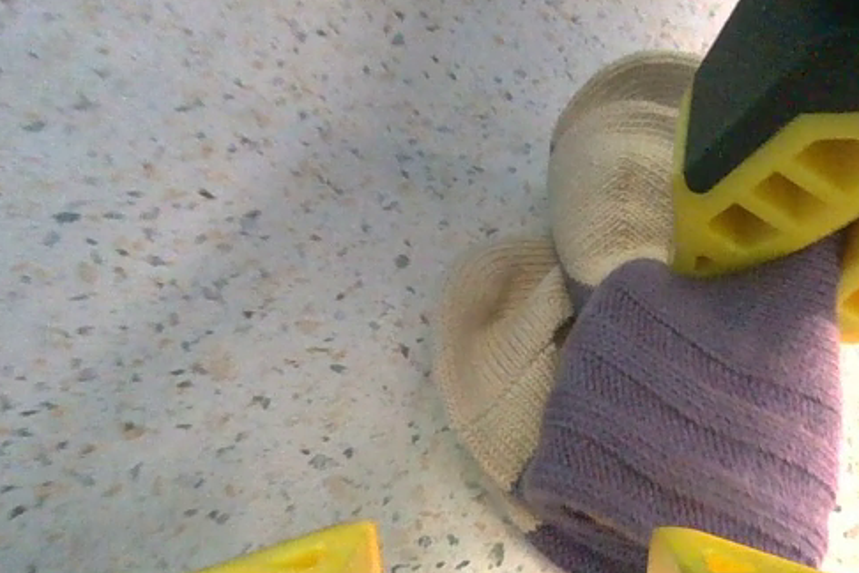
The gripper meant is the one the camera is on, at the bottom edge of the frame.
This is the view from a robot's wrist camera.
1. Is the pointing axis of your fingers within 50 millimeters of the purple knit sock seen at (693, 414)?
yes
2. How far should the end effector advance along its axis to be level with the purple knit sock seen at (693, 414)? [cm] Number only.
2.3
